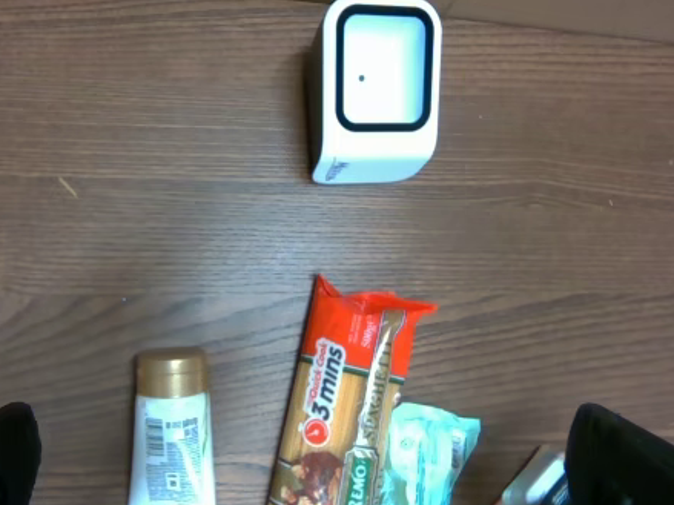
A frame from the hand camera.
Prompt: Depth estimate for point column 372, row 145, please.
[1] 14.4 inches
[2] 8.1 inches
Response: [1] 14.4 inches

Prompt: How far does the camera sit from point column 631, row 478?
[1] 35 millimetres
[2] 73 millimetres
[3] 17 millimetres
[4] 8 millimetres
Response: [2] 73 millimetres

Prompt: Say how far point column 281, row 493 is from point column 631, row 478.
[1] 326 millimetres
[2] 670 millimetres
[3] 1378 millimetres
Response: [1] 326 millimetres

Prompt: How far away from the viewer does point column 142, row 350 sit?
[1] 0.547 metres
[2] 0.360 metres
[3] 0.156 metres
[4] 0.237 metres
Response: [2] 0.360 metres

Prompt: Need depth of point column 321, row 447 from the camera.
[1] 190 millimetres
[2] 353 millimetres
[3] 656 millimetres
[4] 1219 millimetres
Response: [2] 353 millimetres

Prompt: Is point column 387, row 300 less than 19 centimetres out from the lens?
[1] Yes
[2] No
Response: [2] No

